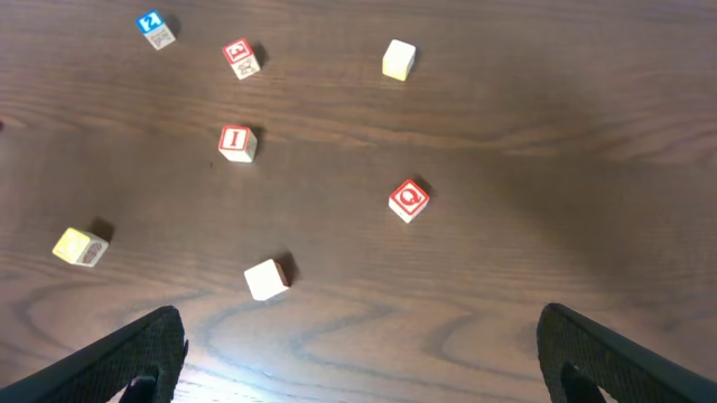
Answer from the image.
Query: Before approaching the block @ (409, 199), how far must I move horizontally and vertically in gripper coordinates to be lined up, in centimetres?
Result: Shift 5.4 cm right and 8.4 cm down.
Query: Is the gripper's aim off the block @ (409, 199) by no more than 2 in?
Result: no
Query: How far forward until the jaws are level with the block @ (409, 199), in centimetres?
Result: The block @ (409, 199) is 26.8 cm ahead.
